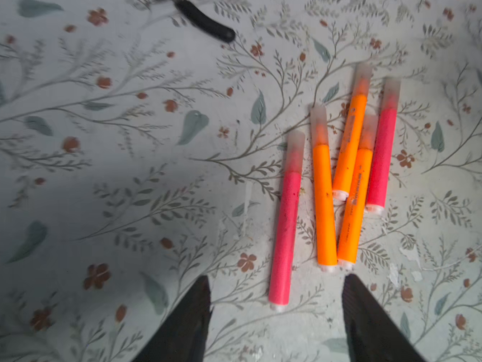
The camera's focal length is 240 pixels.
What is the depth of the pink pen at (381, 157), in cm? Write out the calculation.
Actual size ≈ 13.3 cm
Opposite edges: (374, 213), (393, 79)
Apparent size = sqrt((393 - 374)^2 + (213 - 79)^2) = 135 px
Depth = focal length * actual size / apparent size = 240 * 13.3 / 135 = 23.6 cm
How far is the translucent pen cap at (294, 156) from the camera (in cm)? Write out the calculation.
Actual size ≈ 3.8 cm
Opposite edges: (293, 171), (296, 130)
Apparent size = sqrt((296 - 293)^2 + (171 - 130)^2) = 41 px
Depth = focal length * actual size / apparent size = 240 * 3.8 / 41 = 22.2 cm
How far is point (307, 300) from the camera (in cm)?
19.4
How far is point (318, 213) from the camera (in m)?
0.205
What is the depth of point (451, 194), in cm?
24.8
